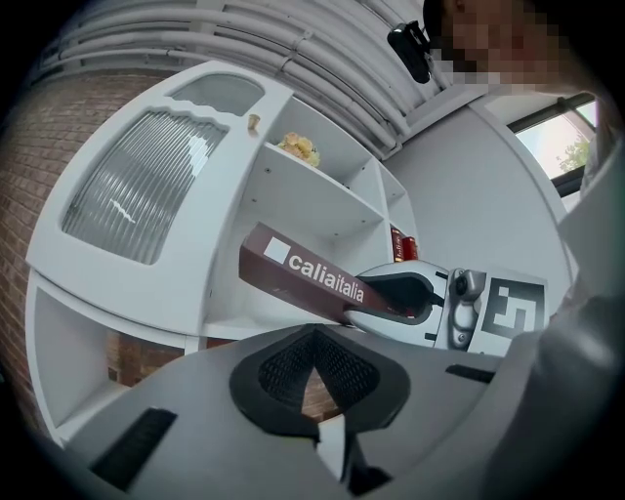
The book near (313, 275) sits 14.0 cm from the camera.
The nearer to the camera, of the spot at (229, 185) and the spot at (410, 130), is the spot at (229, 185).
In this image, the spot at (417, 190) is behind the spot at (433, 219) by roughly 12.3 cm.
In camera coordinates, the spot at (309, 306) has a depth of 16.7 cm.
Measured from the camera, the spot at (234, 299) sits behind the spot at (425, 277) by 22.0 cm.
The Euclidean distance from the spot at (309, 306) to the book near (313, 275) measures 4.9 cm.
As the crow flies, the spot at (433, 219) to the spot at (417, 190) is 27.3 cm.
